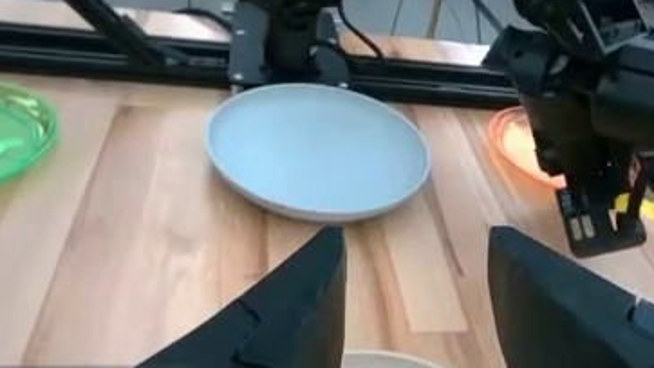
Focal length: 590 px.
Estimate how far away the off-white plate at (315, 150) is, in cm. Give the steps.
Actual span ≈ 18.8 cm
Opposite edges: (207, 143), (428, 163)
Span in the image = √((428 - 207)² + (163 - 143)²) = 222 px
Depth = focal length · actual span / span in the image = 590 · 18.8 / 222 = 50.0 cm
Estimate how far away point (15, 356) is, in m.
0.32
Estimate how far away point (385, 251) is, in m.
0.44
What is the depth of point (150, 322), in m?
0.35
